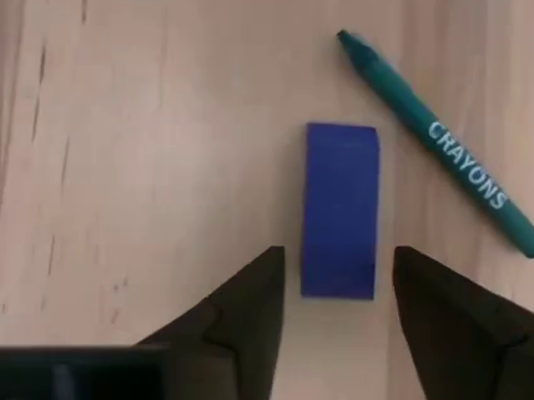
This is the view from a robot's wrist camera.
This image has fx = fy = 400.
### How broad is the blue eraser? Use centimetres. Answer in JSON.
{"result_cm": 2.0}

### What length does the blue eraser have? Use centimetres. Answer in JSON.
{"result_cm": 4.8}

